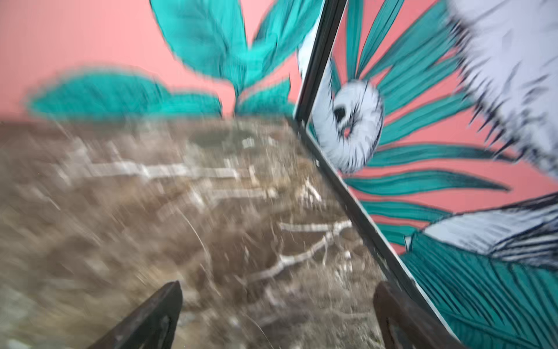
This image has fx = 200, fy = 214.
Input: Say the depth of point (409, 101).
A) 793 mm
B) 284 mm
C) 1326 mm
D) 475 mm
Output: B
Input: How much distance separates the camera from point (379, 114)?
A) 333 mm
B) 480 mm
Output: A
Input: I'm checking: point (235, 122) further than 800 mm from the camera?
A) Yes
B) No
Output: B
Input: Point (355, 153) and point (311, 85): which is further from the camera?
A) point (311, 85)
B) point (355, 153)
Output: A
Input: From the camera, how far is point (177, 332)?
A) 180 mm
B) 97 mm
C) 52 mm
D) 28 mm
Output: A
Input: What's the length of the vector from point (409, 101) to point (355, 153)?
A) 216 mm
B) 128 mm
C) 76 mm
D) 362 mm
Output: B
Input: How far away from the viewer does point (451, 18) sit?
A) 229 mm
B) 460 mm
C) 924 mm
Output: A
